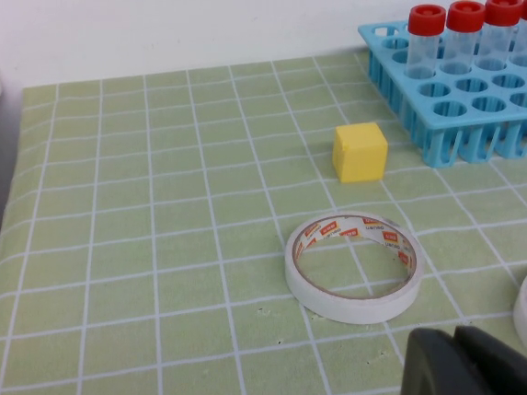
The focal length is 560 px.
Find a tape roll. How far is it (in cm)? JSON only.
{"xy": [374, 308], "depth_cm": 36.0}
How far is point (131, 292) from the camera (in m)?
0.403
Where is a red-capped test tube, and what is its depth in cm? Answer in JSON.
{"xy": [426, 17], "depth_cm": 47.4}
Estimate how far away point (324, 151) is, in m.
0.525
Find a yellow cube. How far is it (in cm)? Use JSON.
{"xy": [360, 149], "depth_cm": 46.2}
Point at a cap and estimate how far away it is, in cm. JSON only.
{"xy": [466, 16], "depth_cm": 47.3}
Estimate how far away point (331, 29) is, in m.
0.661
